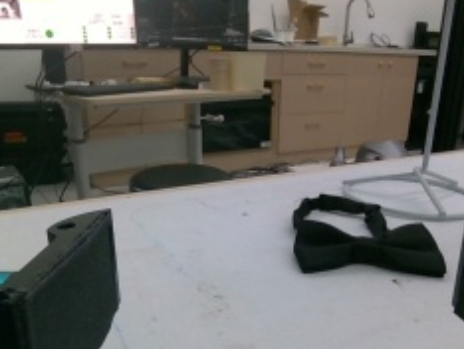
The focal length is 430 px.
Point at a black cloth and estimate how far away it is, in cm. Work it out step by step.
Location: (399, 248)
Endpoints: (297, 233), (430, 237)
Apparent span = sqrt((430 - 297)**2 + (237 - 233)**2) = 133 px
Real span ~ 9.4 cm
Distance from the camera = focal length * real span / apparent span = 430 * 9.4 / 133 = 30.4 cm
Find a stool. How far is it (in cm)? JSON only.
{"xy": [163, 177], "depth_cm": 131.2}
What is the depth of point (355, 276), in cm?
28.4
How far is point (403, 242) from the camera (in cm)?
29.8
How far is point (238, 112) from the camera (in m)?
2.840
